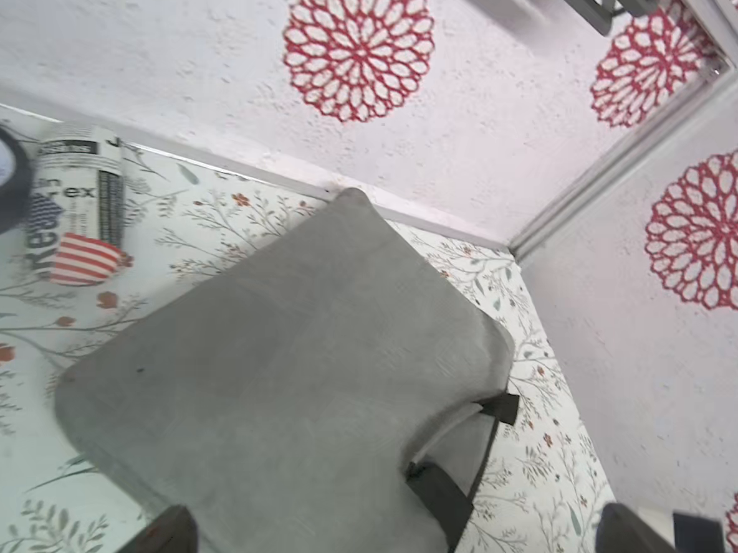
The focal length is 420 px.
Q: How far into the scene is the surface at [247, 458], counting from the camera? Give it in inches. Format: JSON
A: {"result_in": 12.0}
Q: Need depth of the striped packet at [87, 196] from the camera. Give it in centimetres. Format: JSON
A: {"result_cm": 35.2}
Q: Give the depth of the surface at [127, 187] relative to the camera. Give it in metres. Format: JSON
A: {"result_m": 0.416}
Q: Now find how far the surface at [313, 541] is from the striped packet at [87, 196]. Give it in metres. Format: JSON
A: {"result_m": 0.303}
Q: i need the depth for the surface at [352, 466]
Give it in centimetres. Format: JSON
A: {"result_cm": 34.3}
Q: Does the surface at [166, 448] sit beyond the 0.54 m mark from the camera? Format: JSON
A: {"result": false}
